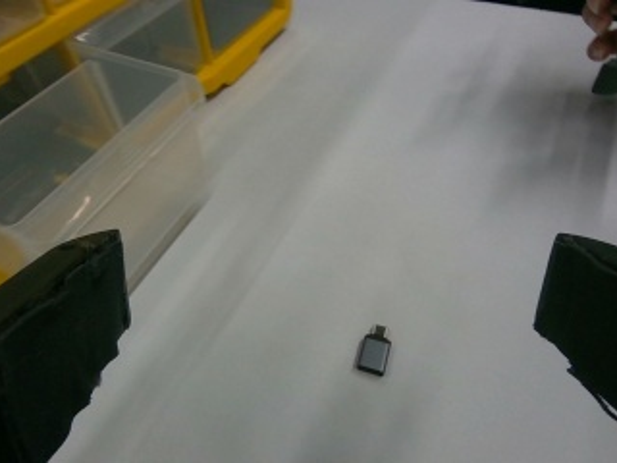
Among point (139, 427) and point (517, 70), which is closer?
point (139, 427)

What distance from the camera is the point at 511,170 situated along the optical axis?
312mm

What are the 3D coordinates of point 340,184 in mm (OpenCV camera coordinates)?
(23, -34, 307)

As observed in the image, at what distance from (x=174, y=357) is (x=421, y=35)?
0.392 m

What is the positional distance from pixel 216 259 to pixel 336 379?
0.348ft

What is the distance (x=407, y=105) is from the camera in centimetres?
36.4

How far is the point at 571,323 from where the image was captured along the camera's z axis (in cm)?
8.0

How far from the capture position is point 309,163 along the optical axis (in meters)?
0.321

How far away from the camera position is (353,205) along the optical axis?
0.966 feet

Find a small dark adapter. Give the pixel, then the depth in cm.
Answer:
(373, 354), 22.1 cm

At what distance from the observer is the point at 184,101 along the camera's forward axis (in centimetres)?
21.2

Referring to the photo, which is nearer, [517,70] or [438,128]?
[438,128]

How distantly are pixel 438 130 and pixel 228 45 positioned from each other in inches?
8.00

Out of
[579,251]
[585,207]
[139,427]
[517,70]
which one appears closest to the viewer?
[579,251]

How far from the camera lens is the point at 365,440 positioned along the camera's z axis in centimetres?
20.1

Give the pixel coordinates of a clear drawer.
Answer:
(66, 164)

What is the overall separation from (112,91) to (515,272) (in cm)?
26.9

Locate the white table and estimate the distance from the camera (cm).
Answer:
(481, 174), 31.1 cm

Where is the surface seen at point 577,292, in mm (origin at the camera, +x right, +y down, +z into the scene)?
(49, 11, 78)

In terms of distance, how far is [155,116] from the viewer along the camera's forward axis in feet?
0.648
